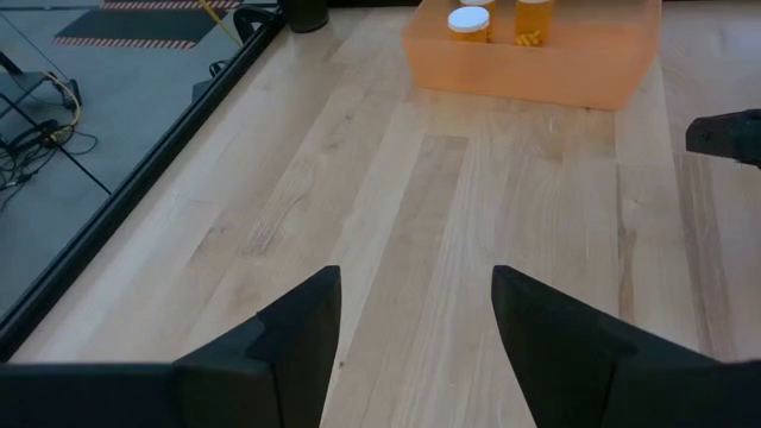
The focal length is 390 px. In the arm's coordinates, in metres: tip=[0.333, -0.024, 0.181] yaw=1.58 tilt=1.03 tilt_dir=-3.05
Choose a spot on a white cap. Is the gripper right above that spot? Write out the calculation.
White cap: pixel (469, 18)
Spot straight below the gripper: (439, 421)
Gap right in the picture: about 0.069 m
Gap up in the picture: about 0.381 m
Picture right, in the arm's axes = (cos(yaw), sin(yaw)) = (cos(1.58), sin(1.58)) = (-0.009, 1.000)
Picture up, in the arm's axes = (-sin(yaw), cos(yaw)) = (-1.000, -0.009)
Move = gap right * picture right + gap up * picture up = 0.069 * (-0.009, 1.000) + 0.381 * (-1.000, -0.009) = (-0.382, 0.066) m
Target = tip + move = (0.333, -0.024) + (-0.382, 0.066) = (-0.049, 0.042) m
Distance to move = sqrt((-0.382)^2 + 0.066^2) = 0.388 m
Lined up (within 0.02 m)? 0.388 >= 0.02, so no
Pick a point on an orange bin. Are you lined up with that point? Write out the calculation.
Orange bin: pixel (583, 71)
Spot straight below the gripper: (439, 421)
Gap right in the picture: about 0.166 m
Gap up in the picture: about 0.288 m
Picture right, in the arm's axes = (cos(yaw), sin(yaw)) = (cos(1.58), sin(1.58)) = (-0.009, 1.000)
Picture up, in the arm's axes = (-sin(yaw), cos(yaw)) = (-1.000, -0.009)
Move = gap right * picture right + gap up * picture up = 0.166 * (-0.009, 1.000) + 0.288 * (-1.000, -0.009) = (-0.289, 0.163) m
Target = tip + move = (0.333, -0.024) + (-0.289, 0.163) = (0.044, 0.139) m
Distance to move = sqrt((-0.289)^2 + 0.163^2) = 0.332 m
Lined up (within 0.02 m)? 0.332 >= 0.02, so no
